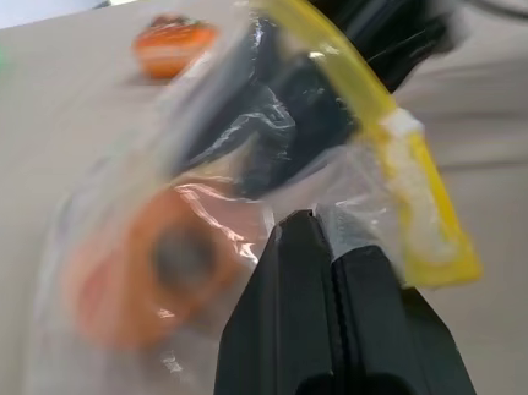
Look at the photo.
The real-world width of the orange snack at (174, 42) is close to 58 mm.
The distance from the camera to the orange snack at (174, 42) is 382 mm.
